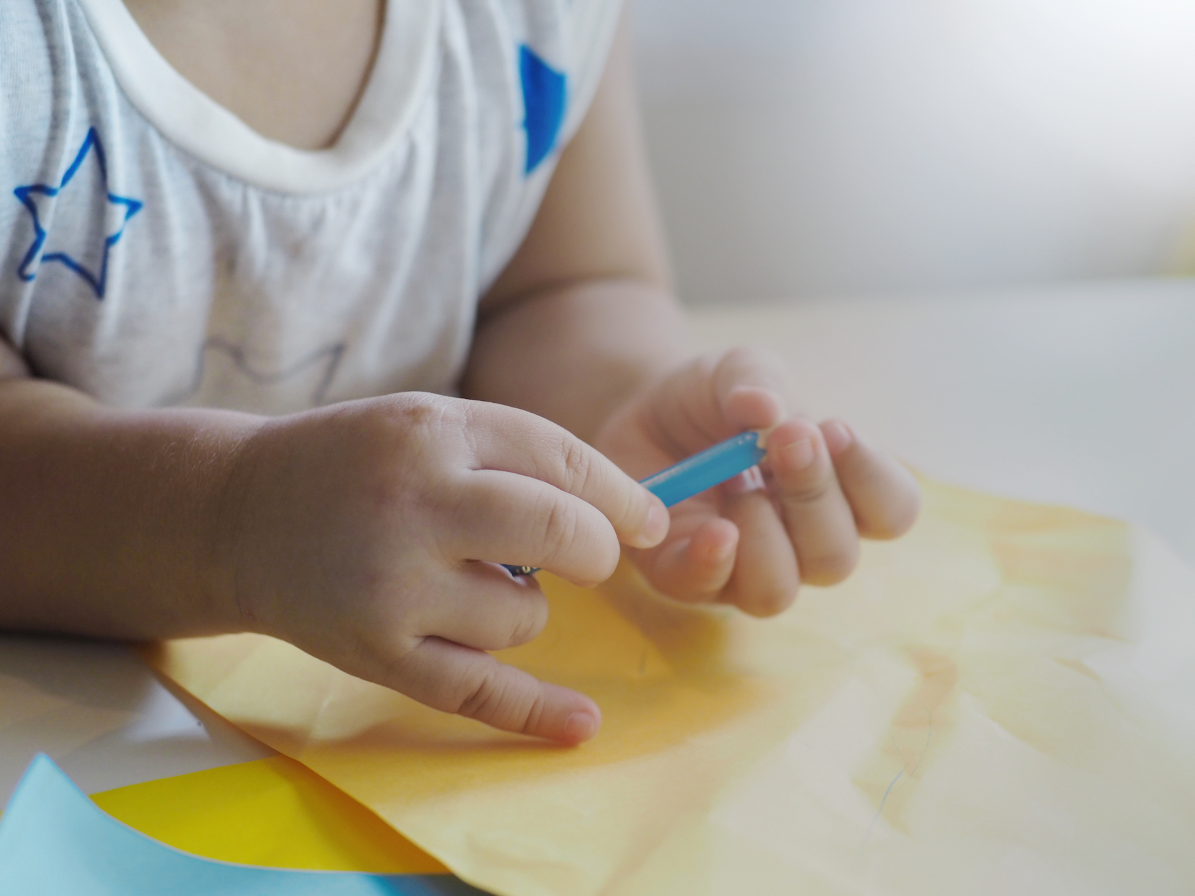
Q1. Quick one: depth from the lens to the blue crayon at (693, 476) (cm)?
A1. About 30.0 centimeters from the camera.

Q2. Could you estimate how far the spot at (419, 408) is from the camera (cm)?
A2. The depth is 26.3 centimeters.

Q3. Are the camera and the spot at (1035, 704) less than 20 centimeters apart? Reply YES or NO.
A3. NO.

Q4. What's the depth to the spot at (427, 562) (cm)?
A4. 25.8 centimeters.

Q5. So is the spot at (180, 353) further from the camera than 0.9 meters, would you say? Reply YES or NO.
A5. NO.

